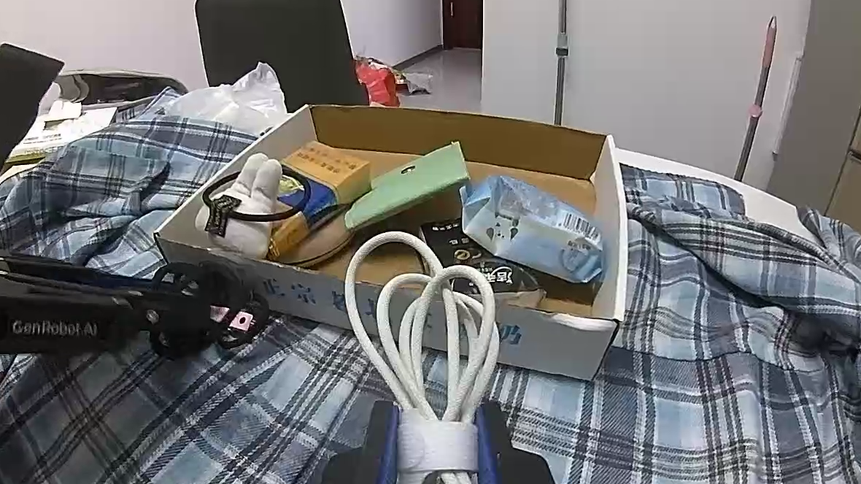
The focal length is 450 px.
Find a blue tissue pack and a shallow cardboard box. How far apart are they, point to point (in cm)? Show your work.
Blue tissue pack: pixel (519, 222), depth ≈ 21.0 cm
Shallow cardboard box: pixel (563, 337), depth ≈ 17.3 cm
Offset across the image ≈ 5.3 cm
Depth offset = 21.0 - 17.3 = 3.7 cm
Total distance = √(offset across the image² + depth offset²) = √(5.3² + 3.7²) = 6.5 cm
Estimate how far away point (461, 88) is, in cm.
286.0
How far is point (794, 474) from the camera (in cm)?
14.0
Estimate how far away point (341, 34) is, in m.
0.958
